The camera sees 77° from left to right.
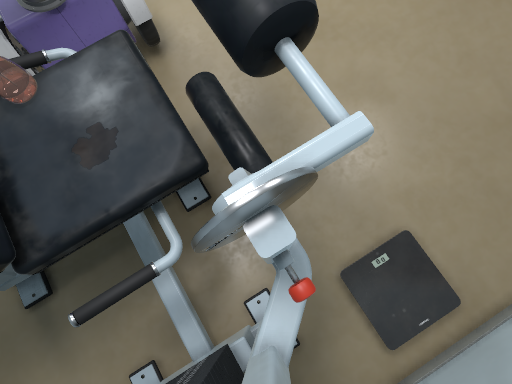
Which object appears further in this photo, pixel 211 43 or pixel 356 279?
pixel 211 43

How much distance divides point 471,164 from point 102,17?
146.4 cm

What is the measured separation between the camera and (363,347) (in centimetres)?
109.1

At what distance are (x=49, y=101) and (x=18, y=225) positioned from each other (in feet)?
0.950

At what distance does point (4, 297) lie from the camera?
1200 millimetres

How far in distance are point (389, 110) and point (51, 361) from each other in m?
1.573

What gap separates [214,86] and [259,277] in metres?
0.683

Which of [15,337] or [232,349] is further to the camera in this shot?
[15,337]

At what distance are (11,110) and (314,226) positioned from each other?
3.154 ft

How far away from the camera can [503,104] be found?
1.276m

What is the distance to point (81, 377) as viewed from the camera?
44.00 inches

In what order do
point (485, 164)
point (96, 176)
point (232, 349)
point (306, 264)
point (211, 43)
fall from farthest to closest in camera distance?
point (211, 43)
point (485, 164)
point (232, 349)
point (96, 176)
point (306, 264)

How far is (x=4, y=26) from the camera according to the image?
3.768 ft

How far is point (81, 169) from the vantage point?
0.701 metres

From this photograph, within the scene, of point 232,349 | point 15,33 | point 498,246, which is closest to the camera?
point 232,349

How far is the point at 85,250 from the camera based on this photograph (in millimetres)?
1226

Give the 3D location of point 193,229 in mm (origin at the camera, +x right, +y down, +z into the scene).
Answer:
(-238, 143, 1223)

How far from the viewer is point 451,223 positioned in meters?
1.175

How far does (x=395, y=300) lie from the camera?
1.099 m

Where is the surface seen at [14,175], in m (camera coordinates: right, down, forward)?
(-0.530, -0.036, 0.706)

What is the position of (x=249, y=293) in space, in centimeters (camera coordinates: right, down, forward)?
(-2.3, 36.4, 115.5)

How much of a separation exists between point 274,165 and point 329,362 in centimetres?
94.6

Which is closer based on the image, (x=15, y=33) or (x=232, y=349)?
(x=232, y=349)
